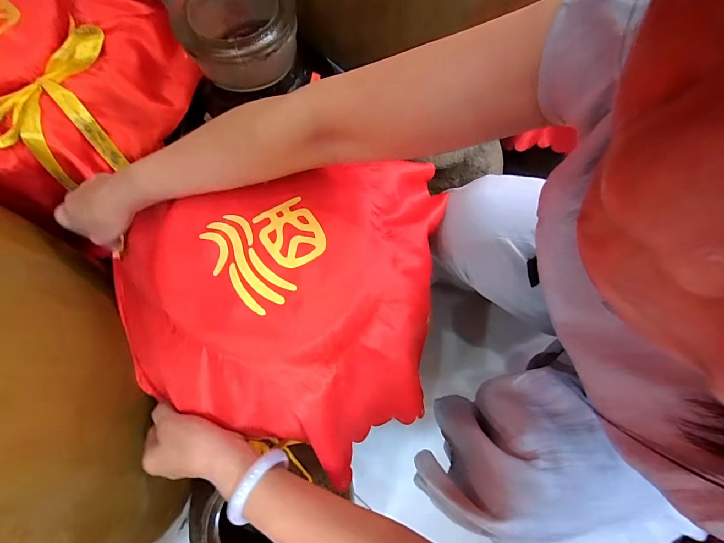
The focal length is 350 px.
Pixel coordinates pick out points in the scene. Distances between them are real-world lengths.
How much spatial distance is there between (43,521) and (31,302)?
0.17 meters

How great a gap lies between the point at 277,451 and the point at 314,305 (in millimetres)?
135

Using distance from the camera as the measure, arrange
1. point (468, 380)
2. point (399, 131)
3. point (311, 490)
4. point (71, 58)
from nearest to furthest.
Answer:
point (399, 131) < point (311, 490) < point (71, 58) < point (468, 380)

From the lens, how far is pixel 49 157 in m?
0.40

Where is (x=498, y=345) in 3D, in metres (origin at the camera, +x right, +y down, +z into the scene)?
(0.274, 0.148, 0.700)

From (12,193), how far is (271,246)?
34.2cm

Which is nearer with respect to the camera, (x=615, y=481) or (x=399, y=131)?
(x=399, y=131)

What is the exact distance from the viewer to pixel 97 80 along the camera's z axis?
411 millimetres

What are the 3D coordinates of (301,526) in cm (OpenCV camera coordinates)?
(-4.5, 19.2, 26.3)

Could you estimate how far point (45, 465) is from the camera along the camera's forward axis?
25.1 centimetres

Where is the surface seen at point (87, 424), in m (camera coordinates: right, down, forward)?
(-0.230, 0.128, 0.293)

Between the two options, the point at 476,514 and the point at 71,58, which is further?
the point at 71,58

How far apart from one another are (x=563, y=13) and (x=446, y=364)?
24.14 inches

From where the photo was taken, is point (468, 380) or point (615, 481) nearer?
point (615, 481)

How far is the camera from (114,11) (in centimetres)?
44.3

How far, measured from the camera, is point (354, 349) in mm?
319

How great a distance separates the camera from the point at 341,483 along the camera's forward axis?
332mm

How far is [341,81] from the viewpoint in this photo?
0.27 metres

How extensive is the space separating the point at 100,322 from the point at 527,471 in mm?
426

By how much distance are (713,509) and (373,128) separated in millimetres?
289

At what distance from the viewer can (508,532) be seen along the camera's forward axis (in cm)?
30.2

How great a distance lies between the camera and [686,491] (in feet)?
0.58

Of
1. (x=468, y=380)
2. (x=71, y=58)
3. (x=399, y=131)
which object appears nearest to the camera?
(x=399, y=131)
